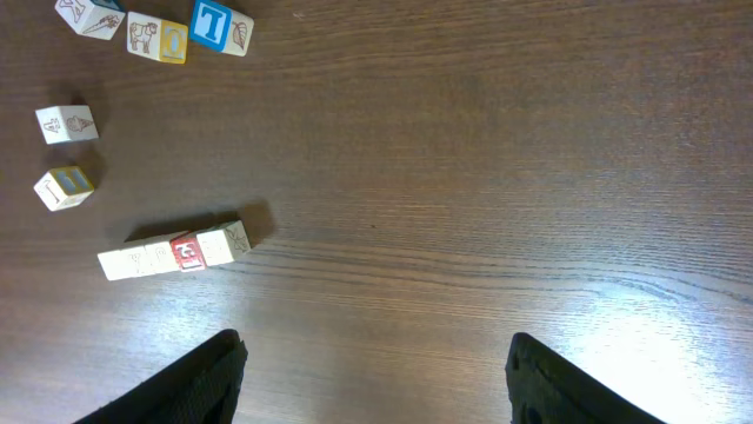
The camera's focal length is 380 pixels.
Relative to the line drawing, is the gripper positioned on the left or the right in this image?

right

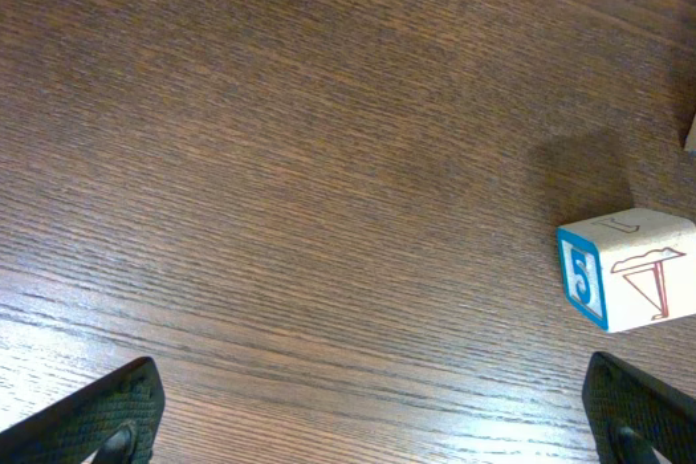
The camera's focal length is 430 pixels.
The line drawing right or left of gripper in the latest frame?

right

